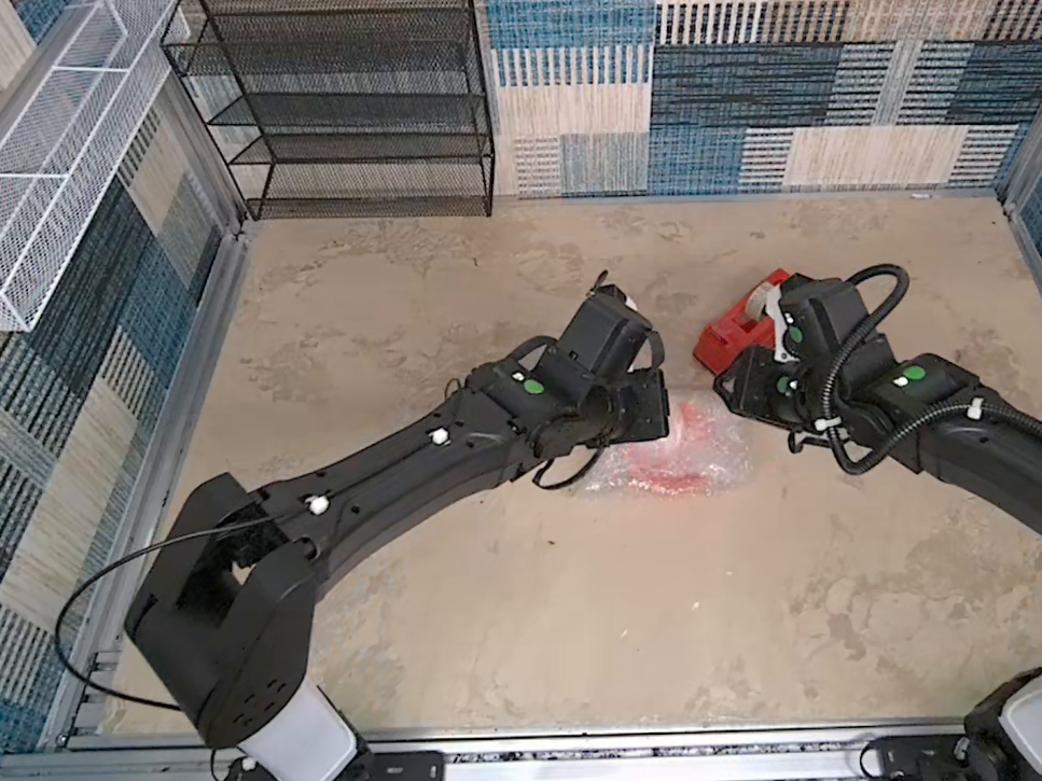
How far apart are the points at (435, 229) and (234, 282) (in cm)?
29.5
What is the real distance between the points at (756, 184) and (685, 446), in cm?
50.3
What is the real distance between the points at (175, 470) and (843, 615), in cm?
79.2
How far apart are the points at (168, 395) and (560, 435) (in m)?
0.721
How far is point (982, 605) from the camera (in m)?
0.858
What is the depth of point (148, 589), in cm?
46.9
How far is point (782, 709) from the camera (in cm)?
79.7
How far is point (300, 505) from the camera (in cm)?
47.7
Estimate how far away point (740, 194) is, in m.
1.270
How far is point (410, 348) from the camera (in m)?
1.074
